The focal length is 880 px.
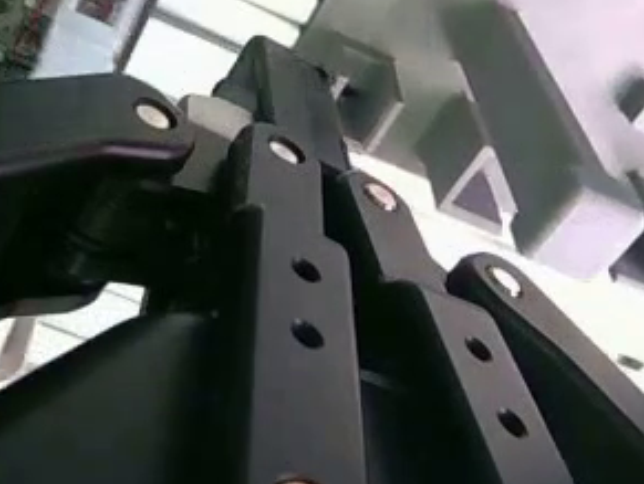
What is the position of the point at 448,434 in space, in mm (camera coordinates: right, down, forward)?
(12, 18, 90)

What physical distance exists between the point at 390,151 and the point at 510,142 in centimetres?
10.6

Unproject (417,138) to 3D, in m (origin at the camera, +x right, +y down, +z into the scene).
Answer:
(0.043, -0.048, 0.409)

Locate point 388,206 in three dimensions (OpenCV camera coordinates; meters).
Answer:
(0.010, -0.005, 0.132)

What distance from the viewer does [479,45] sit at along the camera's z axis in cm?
36.7

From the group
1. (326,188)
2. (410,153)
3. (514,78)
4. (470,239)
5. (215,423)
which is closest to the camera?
(215,423)

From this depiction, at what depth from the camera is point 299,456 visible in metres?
0.07

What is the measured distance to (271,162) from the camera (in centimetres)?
11.9

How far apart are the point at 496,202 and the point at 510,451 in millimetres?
330

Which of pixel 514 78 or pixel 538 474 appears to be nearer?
pixel 538 474

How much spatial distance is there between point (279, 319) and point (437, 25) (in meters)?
0.31

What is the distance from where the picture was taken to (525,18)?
14.69 inches

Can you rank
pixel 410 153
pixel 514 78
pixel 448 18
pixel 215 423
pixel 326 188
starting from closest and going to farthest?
1. pixel 215 423
2. pixel 326 188
3. pixel 514 78
4. pixel 448 18
5. pixel 410 153

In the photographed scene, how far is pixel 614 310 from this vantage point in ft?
1.62

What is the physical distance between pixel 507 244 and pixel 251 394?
15.56 inches

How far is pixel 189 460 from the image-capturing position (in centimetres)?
7.6

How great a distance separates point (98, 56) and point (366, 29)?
0.20 m

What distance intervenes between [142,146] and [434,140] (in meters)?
0.30

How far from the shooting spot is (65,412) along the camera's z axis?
0.242 feet

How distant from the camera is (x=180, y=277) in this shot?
115 millimetres

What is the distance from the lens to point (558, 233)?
26.7 cm

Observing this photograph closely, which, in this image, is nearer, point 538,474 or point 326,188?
point 538,474
